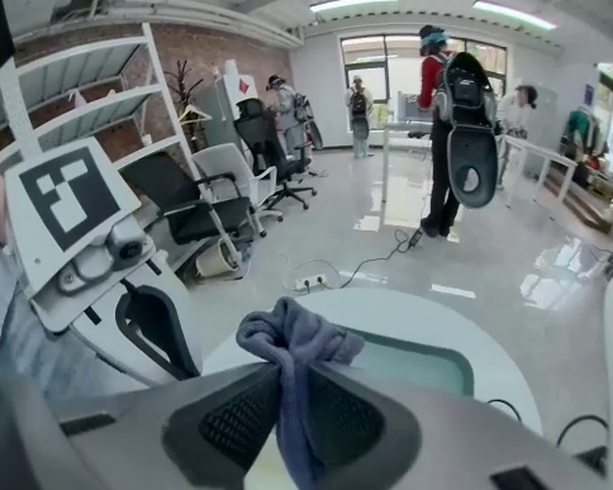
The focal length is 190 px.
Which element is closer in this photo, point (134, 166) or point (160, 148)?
point (134, 166)

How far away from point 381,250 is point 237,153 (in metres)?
1.266

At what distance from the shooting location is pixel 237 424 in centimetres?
5.8

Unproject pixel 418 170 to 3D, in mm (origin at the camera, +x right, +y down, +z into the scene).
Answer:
(1699, -1156, 2660)

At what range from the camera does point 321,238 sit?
1.594m

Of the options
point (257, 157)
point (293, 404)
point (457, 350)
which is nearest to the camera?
point (293, 404)

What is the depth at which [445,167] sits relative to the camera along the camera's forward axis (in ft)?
3.533

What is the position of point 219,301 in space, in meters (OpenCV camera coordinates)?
(-0.588, 0.381, 1.181)

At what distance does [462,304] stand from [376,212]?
1143 millimetres

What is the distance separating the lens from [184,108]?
5.603 ft

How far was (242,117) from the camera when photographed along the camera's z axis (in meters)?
1.591

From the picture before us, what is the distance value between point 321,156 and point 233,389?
425.7 cm

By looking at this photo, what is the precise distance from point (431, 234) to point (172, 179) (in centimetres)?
202.6

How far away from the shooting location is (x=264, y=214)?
6.397 ft

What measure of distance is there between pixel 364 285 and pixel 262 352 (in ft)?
3.728

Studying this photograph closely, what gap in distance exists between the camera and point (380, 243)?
1.450 metres

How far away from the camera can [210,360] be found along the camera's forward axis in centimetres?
22.6

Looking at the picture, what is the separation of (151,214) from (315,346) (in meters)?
1.748

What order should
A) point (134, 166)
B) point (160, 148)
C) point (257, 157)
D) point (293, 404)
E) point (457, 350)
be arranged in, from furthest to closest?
1. point (257, 157)
2. point (160, 148)
3. point (134, 166)
4. point (457, 350)
5. point (293, 404)

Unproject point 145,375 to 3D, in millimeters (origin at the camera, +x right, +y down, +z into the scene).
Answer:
(-110, 87, 87)

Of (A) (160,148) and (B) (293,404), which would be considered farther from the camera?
(A) (160,148)

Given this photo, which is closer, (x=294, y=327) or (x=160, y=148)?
(x=294, y=327)

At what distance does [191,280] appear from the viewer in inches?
54.32
